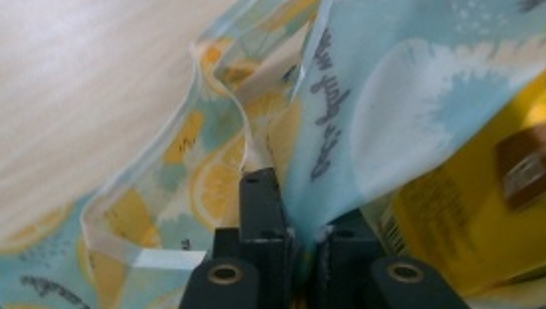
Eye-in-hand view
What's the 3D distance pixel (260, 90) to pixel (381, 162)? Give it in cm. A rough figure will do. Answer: About 12 cm, straight-line.
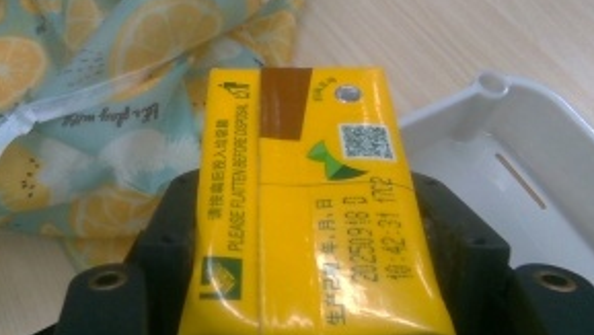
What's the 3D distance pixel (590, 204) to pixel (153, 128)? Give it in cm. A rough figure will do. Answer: About 20 cm, straight-line.
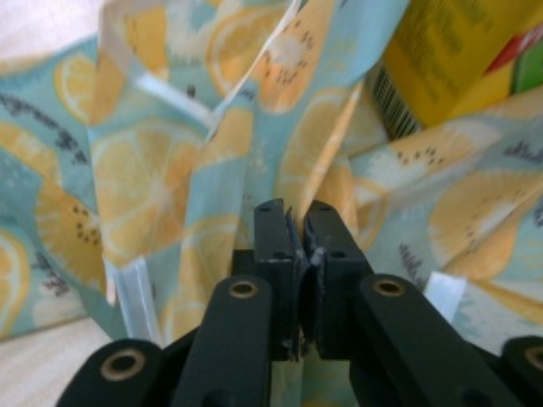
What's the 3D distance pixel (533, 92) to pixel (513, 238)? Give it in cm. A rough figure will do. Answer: About 5 cm, straight-line.
